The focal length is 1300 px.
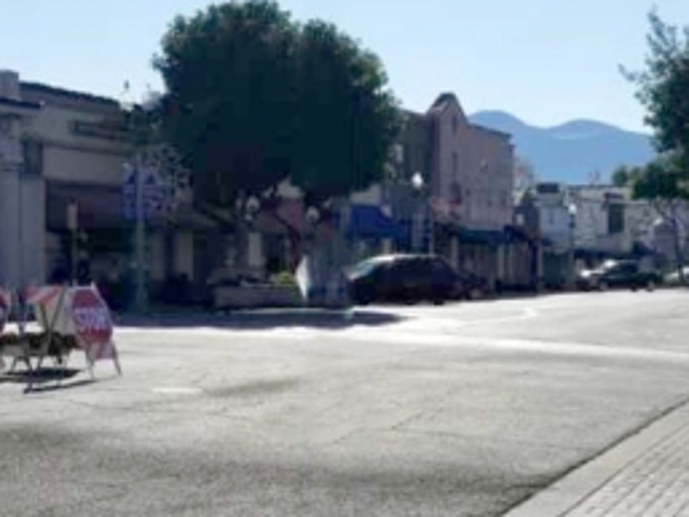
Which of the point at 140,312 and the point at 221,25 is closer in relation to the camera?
the point at 140,312

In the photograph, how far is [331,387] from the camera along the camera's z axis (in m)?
15.7

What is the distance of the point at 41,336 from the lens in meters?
17.6

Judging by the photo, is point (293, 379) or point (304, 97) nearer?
point (293, 379)

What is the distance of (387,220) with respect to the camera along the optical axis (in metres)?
58.8

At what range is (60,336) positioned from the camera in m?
17.6

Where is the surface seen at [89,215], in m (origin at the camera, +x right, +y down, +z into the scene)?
(-8.19, -1.36, 42.71)

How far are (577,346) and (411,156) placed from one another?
39.7 metres

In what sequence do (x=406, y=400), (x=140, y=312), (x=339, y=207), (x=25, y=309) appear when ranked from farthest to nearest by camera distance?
(x=339, y=207) → (x=140, y=312) → (x=25, y=309) → (x=406, y=400)

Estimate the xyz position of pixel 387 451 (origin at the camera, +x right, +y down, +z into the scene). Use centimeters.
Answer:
(36, 161, 1078)

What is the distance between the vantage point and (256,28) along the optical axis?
145ft

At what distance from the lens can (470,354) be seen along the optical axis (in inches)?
831

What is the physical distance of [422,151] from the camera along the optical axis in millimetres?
64071

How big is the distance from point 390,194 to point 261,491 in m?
52.5

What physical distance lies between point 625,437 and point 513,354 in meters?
9.32

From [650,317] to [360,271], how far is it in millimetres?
11913

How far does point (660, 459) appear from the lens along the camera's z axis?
35.0 feet

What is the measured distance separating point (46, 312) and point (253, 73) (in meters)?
26.9

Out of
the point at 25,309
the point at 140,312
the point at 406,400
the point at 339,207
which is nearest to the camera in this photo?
the point at 406,400

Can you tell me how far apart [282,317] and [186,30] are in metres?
14.1

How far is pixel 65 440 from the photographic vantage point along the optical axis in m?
11.3

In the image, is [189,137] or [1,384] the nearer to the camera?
[1,384]

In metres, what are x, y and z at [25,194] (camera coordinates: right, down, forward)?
(-9.71, -1.94, 40.54)
